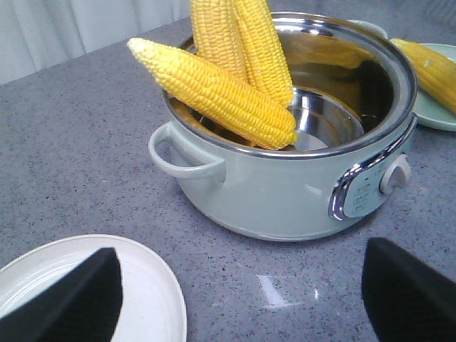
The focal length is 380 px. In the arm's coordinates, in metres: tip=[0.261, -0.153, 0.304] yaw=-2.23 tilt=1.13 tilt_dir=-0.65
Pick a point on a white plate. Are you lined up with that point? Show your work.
White plate: pixel (148, 341)
Spot straight below the gripper: below the image
Error right in the image ≈ -0.078 m
Error up in the image ≈ 0.057 m
Image right, in the arm's axes = (cos(yaw), sin(yaw)) = (cos(-2.23), sin(-2.23)) = (-0.612, -0.790)
Image up, in the arm's axes = (-sin(yaw), cos(yaw)) = (0.790, -0.612)
Move = error right · image right + error up · image up = -0.078 · (-0.612, -0.790) + 0.057 · (0.790, -0.612) = (0.093, 0.027) m
Goal = tip + move = (0.261, -0.153) + (0.093, 0.027) = (0.354, -0.126) m
Length of the move = √(0.093² + 0.027²) = 0.097 m
Lined up (within 0.02 m)? 0.097 ≥ 0.02, so no
